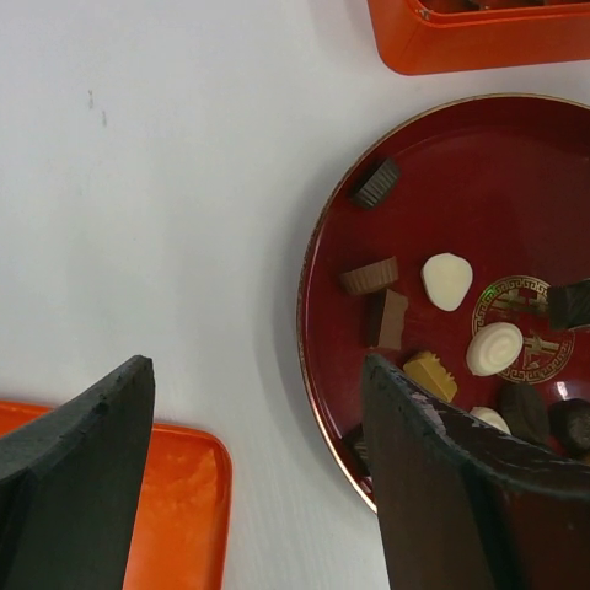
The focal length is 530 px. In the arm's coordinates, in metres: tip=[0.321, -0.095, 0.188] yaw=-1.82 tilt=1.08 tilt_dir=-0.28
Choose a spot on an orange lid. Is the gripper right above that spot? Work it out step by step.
Orange lid: at (176, 558)
Where the gripper would land: (239, 384)
Offset right in the picture ≈ -0.035 m
Offset up in the picture ≈ -0.099 m
Picture right, in the arm's axes = (cos(yaw), sin(yaw)) = (cos(-1.82), sin(-1.82)) = (-0.247, -0.969)
Picture up, in the arm's axes = (-sin(yaw), cos(yaw)) = (0.969, -0.247)
Move = offset right × picture right + offset up × picture up = -0.035 × (-0.247, -0.969) + (-0.099) × (0.969, -0.247) = (-0.087, 0.058) m
New position = tip + move = (0.321, -0.095) + (-0.087, 0.058) = (0.234, -0.037) m
Length of the move = √((-0.087)² + 0.058²) = 0.105 m
Lined up (within 0.02 m)? 0.105 ≥ 0.02, so no
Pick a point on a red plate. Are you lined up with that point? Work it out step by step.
Red plate: at (542, 191)
Where the gripper would land: (239, 384)
Offset right in the picture ≈ 0.205 m
Offset up in the picture ≈ 0.128 m
Picture right, in the arm's axes = (cos(yaw), sin(yaw)) = (cos(-1.82), sin(-1.82)) = (-0.247, -0.969)
Picture up, in the arm's axes = (-sin(yaw), cos(yaw)) = (0.969, -0.247)
Move = offset right × picture right + offset up × picture up = 0.205 × (-0.247, -0.969) + 0.128 × (0.969, -0.247) = (0.073, -0.230) m
New position = tip + move = (0.321, -0.095) + (0.073, -0.230) = (0.394, -0.325) m
Length of the move = √(0.073² + (-0.230)²) = 0.241 m
Lined up (within 0.02 m)? 0.241 ≥ 0.02, so no
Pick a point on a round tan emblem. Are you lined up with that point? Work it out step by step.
Round tan emblem: at (513, 300)
Where the gripper would land: (239, 384)
Offset right in the picture ≈ 0.177 m
Offset up in the picture ≈ 0.052 m
Picture right, in the arm's axes = (cos(yaw), sin(yaw)) = (cos(-1.82), sin(-1.82)) = (-0.247, -0.969)
Picture up, in the arm's axes = (-sin(yaw), cos(yaw)) = (0.969, -0.247)
Move = offset right × picture right + offset up × picture up = 0.177 × (-0.247, -0.969) + 0.052 × (0.969, -0.247) = (0.007, -0.184) m
New position = tip + move = (0.321, -0.095) + (0.007, -0.184) = (0.328, -0.279) m
Length of the move = √(0.007² + (-0.184)²) = 0.184 m
Lined up (within 0.02 m)? 0.184 ≥ 0.02, so no
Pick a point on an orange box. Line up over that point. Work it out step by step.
Orange box: at (433, 37)
Where the gripper would land: (239, 384)
Offset right in the picture ≈ 0.119 m
Offset up in the picture ≈ 0.212 m
Picture right, in the arm's axes = (cos(yaw), sin(yaw)) = (cos(-1.82), sin(-1.82)) = (-0.247, -0.969)
Picture up, in the arm's axes = (-sin(yaw), cos(yaw)) = (0.969, -0.247)
Move = offset right × picture right + offset up × picture up = 0.119 × (-0.247, -0.969) + 0.212 × (0.969, -0.247) = (0.176, -0.168) m
New position = tip + move = (0.321, -0.095) + (0.176, -0.168) = (0.497, -0.263) m
Length of the move = √(0.176² + (-0.168)²) = 0.243 m
Lined up to begin with (within 0.02 m)? 0.243 ≥ 0.02, so no
